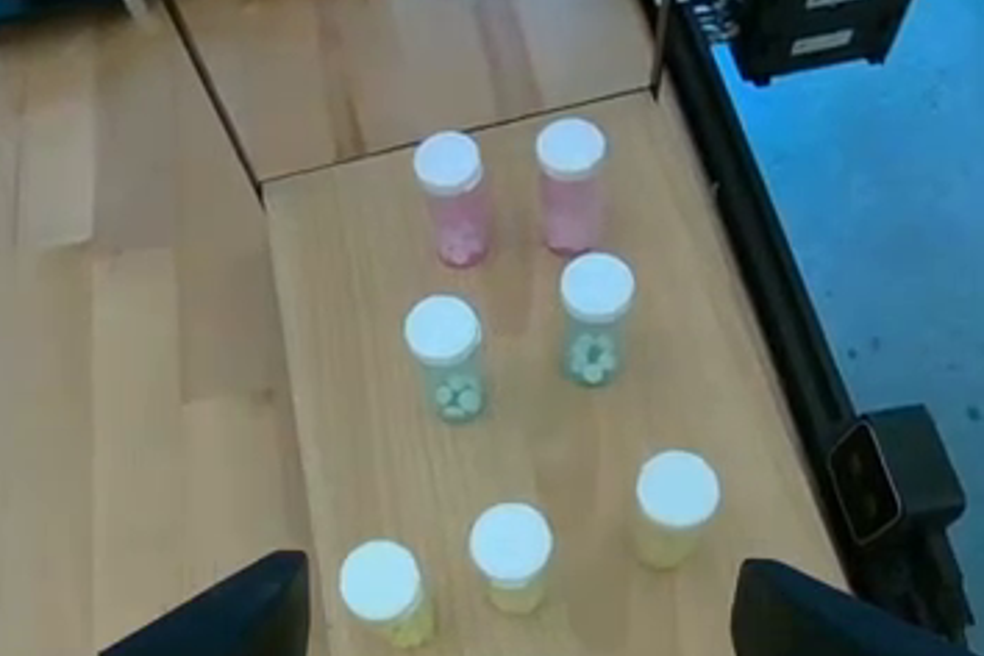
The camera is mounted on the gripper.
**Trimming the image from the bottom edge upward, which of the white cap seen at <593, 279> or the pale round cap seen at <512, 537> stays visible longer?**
the white cap

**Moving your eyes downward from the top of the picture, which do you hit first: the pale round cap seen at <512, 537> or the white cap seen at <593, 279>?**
the white cap

